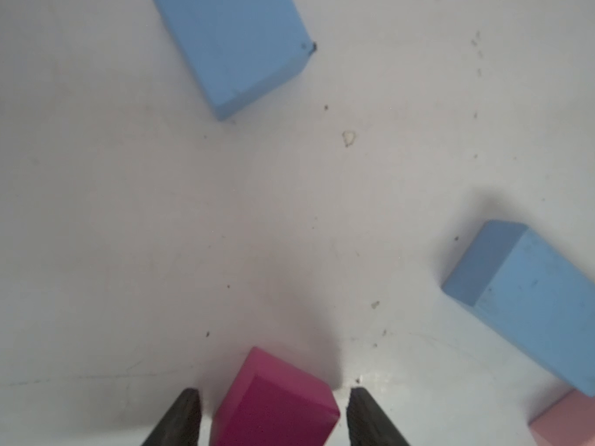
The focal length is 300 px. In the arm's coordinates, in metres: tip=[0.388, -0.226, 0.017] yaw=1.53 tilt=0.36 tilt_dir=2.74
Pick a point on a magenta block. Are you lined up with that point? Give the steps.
Magenta block: at (277, 415)
Spot straight below the gripper: (275, 406)
Offset right in the image ~ 0.000 m
Offset up in the image ~ 0.006 m (measured in the arm's xy plane; from this camera angle, the point appears below the landing spot)
Image right, in the arm's axes = (cos(yaw), sin(yaw)) = (cos(1.53), sin(1.53)) = (0.041, 0.999)
Image up, in the arm's axes = (-sin(yaw), cos(yaw)) = (-0.999, 0.041)
Move = offset right * image right + offset up * image up = 0.000 * (0.041, 0.999) + 0.006 * (-0.999, 0.041) = (-0.006, 0.000) m
Target = tip + move = (0.388, -0.226) + (-0.006, 0.000) = (0.382, -0.226) m
Distance to move = sqrt((-0.006)**2 + 0.000**2) = 0.006 m
Lined up (within 0.02 m)? 0.006 < 0.02, so yes
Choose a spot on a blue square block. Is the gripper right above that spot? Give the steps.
Blue square block: at (513, 282)
Spot straight below the gripper: (275, 406)
Offset right in the image ~ 0.069 m
Offset up in the image ~ 0.040 m
Image right, in the arm's axes = (cos(yaw), sin(yaw)) = (cos(1.53), sin(1.53)) = (0.041, 0.999)
Image up, in the arm's axes = (-sin(yaw), cos(yaw)) = (-0.999, 0.041)
Move = offset right * image right + offset up * image up = 0.069 * (0.041, 0.999) + 0.040 * (-0.999, 0.041) = (-0.037, 0.071) m
Target = tip + move = (0.388, -0.226) + (-0.037, 0.071) = (0.351, -0.155) m
Distance to move = sqrt((-0.037)**2 + 0.071**2) = 0.080 m
Lined up (within 0.02 m)? 0.080 >= 0.02, so no
